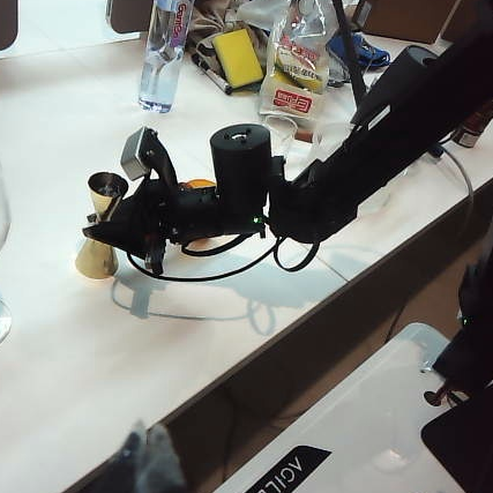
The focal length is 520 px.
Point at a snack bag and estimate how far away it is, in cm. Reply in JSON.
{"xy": [296, 80], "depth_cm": 98.3}
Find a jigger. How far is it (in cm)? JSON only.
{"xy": [96, 261], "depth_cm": 61.8}
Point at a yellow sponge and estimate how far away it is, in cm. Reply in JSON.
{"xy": [234, 50], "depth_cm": 103.3}
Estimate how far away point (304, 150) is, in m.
0.941
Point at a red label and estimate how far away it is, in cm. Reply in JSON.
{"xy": [300, 103], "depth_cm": 96.4}
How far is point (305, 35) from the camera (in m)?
1.018
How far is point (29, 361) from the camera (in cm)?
53.1
